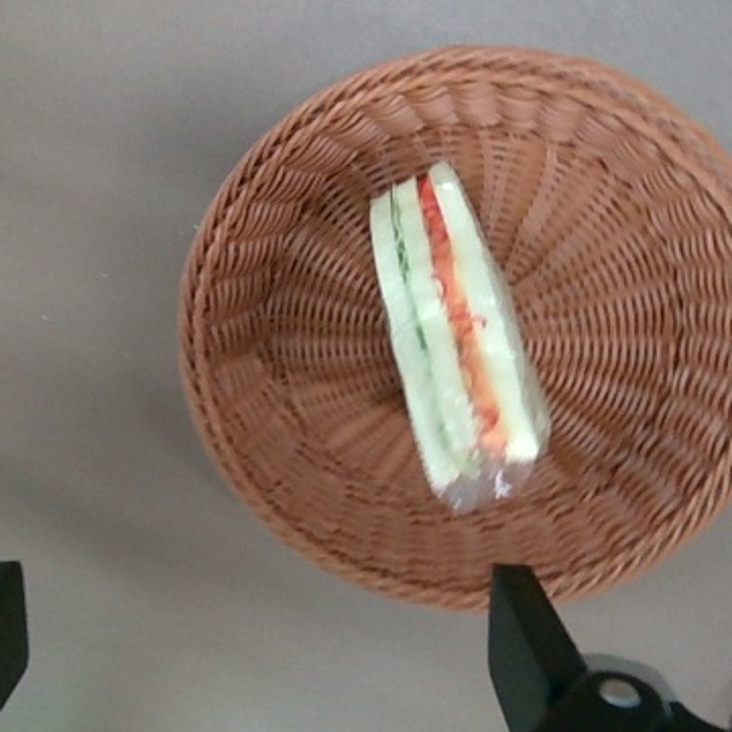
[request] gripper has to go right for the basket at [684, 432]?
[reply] yes
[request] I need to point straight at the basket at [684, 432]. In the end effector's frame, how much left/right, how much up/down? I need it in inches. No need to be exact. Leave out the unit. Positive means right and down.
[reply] [+8, +2]
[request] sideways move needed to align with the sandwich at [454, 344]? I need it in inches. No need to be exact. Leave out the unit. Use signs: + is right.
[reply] +3
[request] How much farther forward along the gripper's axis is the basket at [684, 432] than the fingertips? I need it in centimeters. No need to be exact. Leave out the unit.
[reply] 24
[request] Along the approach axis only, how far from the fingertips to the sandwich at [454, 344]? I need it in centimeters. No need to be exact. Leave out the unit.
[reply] 18
